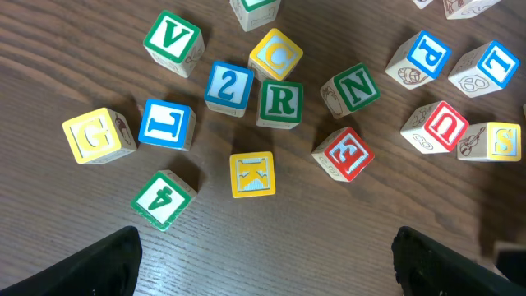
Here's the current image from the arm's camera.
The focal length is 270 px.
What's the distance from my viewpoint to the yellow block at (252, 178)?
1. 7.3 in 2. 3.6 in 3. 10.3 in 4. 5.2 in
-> 1
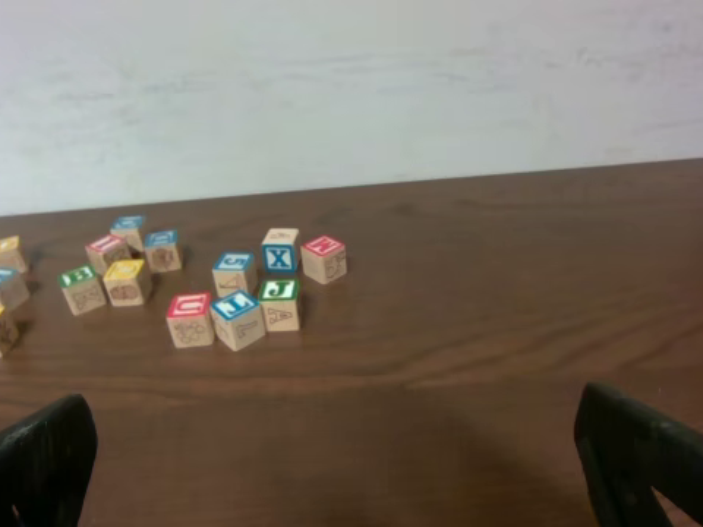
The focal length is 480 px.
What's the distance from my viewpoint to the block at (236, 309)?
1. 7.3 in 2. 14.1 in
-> 2
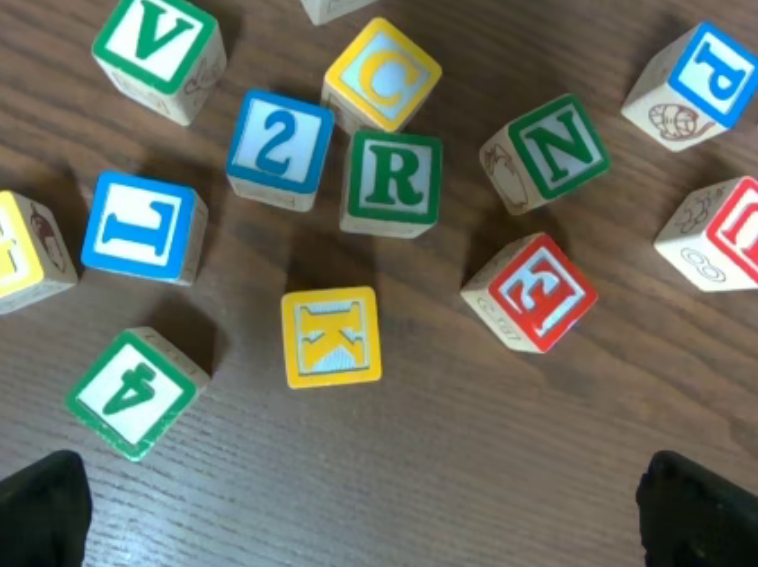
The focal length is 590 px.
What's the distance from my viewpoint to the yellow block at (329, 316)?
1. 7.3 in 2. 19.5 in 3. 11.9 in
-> 1
